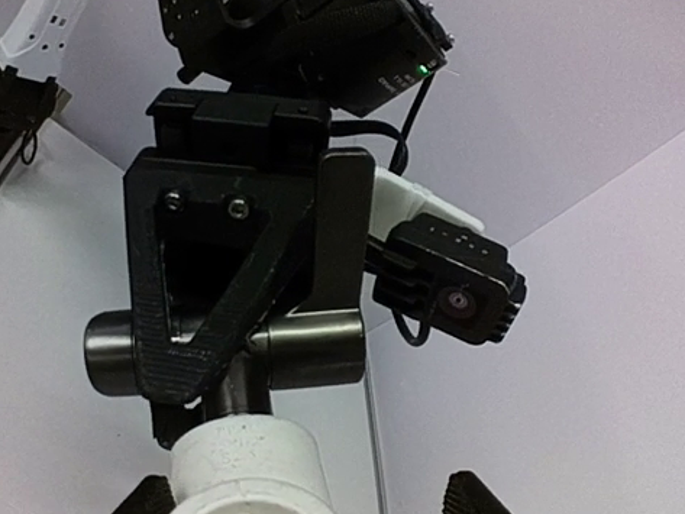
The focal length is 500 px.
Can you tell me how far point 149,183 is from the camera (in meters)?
0.148

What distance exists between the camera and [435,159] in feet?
2.601

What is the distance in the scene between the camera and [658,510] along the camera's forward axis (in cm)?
52.1

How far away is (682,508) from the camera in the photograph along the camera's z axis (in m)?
0.498

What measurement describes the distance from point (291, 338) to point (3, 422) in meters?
0.404

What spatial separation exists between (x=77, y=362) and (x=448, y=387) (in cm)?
62.7

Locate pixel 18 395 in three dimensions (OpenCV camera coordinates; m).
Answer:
(-0.314, 0.138, 0.402)

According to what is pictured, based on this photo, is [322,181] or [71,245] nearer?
[322,181]

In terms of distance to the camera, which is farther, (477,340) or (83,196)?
(83,196)

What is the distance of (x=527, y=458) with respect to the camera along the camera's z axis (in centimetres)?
69.7

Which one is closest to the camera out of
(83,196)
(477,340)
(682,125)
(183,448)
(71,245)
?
(183,448)

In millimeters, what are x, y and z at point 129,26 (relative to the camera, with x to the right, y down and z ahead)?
(-282, -309, 577)

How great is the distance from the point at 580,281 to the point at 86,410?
76.7 cm

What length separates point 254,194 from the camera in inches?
5.87

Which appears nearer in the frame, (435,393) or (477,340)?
(477,340)

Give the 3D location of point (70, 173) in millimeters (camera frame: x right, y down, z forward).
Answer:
(-375, -116, 613)

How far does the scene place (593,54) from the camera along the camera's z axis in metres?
0.663

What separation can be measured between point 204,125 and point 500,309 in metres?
0.117

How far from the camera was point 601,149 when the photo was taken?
79.6cm

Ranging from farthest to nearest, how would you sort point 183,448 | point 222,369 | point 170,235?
1. point 170,235
2. point 222,369
3. point 183,448

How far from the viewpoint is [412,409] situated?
892mm

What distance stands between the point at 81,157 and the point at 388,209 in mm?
618

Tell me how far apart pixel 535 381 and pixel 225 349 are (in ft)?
2.457
